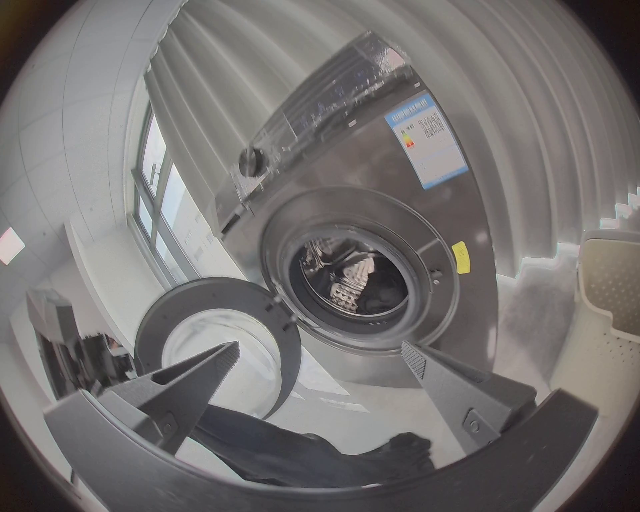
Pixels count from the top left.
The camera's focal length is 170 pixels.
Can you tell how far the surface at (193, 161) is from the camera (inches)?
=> 33.9 inches.
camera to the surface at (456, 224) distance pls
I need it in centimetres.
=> 20.2 centimetres.
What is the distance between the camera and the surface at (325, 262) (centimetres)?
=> 74.8 centimetres.
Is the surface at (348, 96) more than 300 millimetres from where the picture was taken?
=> Nope.
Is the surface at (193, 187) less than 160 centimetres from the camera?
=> Yep.
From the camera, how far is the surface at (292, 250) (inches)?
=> 14.6 inches.
